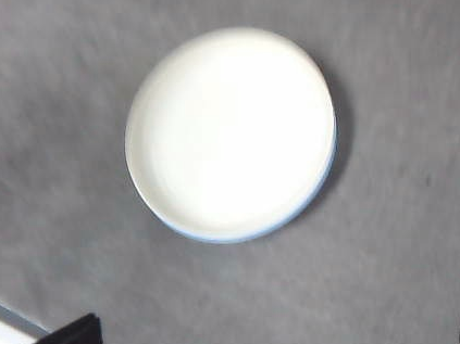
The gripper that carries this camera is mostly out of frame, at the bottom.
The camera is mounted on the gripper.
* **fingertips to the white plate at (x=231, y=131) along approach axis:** 372 millimeters
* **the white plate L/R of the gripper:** Left
